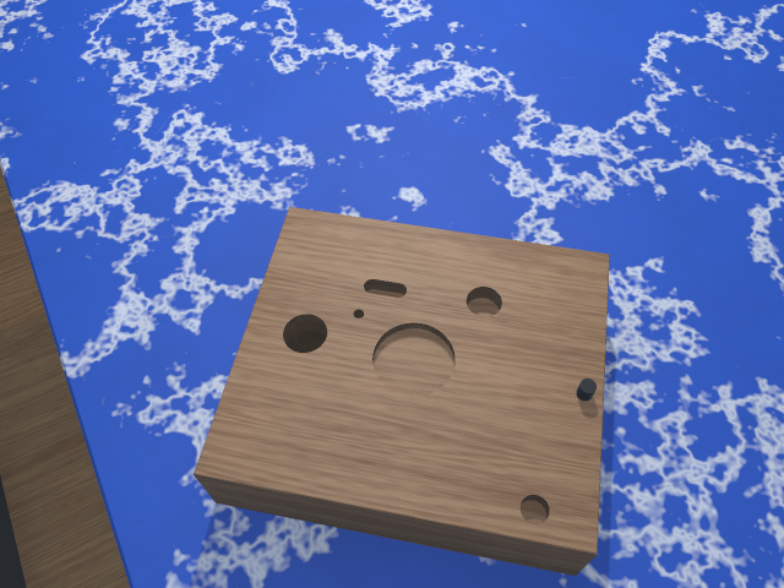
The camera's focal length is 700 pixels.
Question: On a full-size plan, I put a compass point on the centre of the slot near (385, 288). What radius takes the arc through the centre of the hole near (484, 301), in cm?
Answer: 5.2 centimeters.

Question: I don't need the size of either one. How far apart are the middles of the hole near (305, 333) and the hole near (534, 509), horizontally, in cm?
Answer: 13.9 centimeters.

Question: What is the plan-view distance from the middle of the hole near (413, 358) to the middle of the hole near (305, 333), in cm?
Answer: 5.7 centimeters.

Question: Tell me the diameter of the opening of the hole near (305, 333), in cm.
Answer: 2.3 centimeters.

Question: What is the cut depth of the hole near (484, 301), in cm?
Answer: 1.1 centimeters.

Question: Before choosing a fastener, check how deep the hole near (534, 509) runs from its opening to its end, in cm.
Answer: 0.8 centimeters.

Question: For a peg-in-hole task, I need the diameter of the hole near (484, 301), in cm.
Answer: 1.9 centimeters.

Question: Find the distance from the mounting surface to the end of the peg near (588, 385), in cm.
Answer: 0.9 centimeters.

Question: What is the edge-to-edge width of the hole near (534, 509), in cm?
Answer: 1.3 centimeters.

